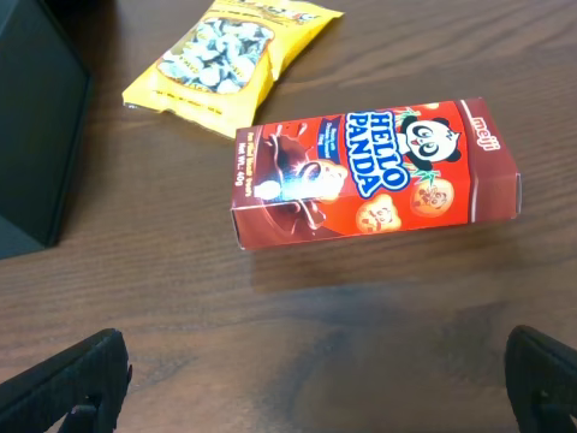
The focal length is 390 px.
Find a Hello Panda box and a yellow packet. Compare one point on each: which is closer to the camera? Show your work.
Hello Panda box: at (398, 168), depth: about 19.1 cm
Yellow packet: at (208, 82), depth: about 27.9 cm
Depths: 19.1 < 27.9
Closer: Hello Panda box
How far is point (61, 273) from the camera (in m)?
0.233
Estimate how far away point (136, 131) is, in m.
0.293
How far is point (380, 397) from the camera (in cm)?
17.5
